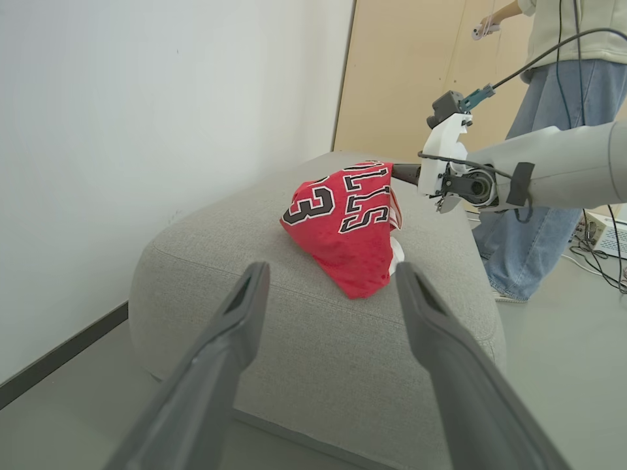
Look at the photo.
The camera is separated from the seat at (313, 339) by 39.1cm.
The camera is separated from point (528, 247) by 90.9cm.
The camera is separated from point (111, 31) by 60.2cm.
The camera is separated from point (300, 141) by 155.3cm.
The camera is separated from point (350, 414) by 39.5cm.
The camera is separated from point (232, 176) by 108.2cm.
